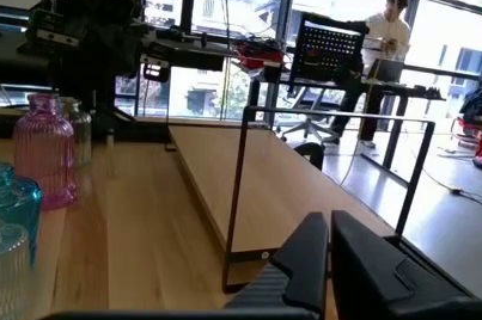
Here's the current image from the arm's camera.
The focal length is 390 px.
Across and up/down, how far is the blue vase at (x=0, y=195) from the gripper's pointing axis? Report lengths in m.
Move 0.244 m left and 0.078 m down.

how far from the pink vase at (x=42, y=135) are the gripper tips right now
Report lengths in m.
The pink vase at (x=42, y=135) is 0.411 m away.

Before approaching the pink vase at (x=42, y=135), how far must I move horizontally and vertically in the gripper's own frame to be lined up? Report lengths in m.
Go 0.276 m left and 0.062 m down.

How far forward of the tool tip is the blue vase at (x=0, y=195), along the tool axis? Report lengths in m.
0.184 m forward.

